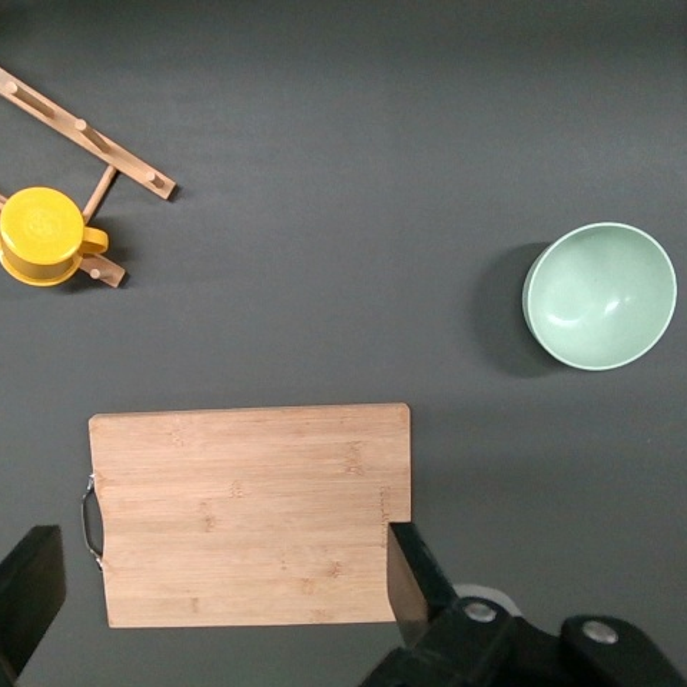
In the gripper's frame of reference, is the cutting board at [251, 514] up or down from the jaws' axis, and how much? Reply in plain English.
Go 148 millimeters down.

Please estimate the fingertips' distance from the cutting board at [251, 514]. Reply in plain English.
Looks like 434 millimeters.

